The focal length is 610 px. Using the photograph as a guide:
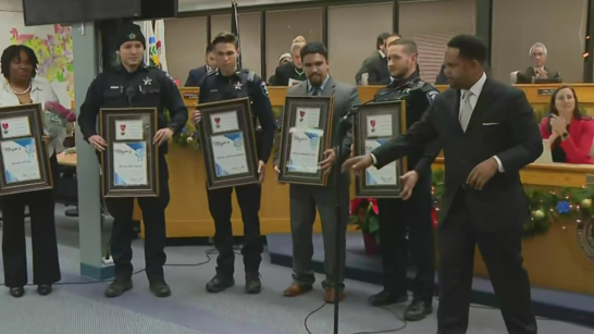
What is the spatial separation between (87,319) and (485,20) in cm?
846

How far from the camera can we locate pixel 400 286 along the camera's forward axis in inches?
147

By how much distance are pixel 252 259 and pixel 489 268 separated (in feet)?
5.39

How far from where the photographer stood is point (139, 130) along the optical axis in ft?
12.4

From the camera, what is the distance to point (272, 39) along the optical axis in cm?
1224

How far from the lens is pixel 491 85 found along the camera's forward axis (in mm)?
2737

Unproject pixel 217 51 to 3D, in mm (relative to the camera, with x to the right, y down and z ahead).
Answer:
(-505, -727, 3809)

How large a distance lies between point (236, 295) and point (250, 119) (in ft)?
3.77

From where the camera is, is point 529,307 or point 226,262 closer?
point 529,307

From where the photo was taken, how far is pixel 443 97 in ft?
9.49

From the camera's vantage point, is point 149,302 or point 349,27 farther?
point 349,27

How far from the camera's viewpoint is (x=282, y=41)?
12.2m

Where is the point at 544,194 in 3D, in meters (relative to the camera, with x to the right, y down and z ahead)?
(1.48, 0.16, 3.67)

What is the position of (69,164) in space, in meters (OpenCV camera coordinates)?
(-2.16, -0.02, 5.70)

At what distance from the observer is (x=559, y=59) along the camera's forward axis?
9.62 m

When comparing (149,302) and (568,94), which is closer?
(149,302)

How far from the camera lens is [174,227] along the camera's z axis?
5.22m

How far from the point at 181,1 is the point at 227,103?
9512 mm

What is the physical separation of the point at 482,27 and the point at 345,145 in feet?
24.1

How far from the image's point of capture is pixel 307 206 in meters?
3.83

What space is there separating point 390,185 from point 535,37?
24.1 feet

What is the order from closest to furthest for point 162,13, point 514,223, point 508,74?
point 514,223 < point 162,13 < point 508,74

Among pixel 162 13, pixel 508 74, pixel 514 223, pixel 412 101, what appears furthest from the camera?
pixel 508 74
